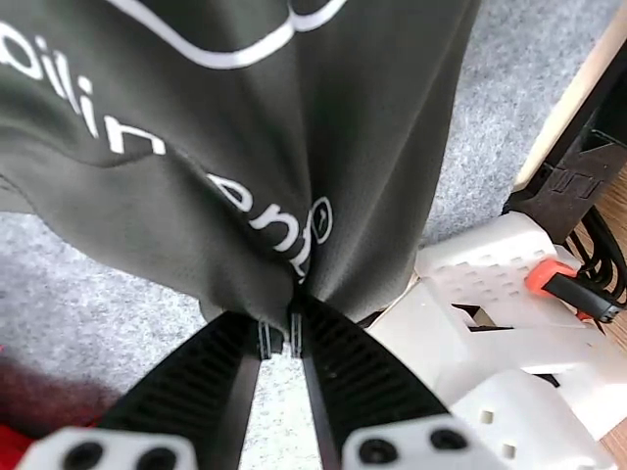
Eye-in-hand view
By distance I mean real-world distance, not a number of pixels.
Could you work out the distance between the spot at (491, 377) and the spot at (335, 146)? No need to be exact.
9 cm

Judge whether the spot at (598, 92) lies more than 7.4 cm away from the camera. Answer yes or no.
Yes

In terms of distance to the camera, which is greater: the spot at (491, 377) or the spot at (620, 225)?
The spot at (620, 225)

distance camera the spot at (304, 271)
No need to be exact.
14 cm

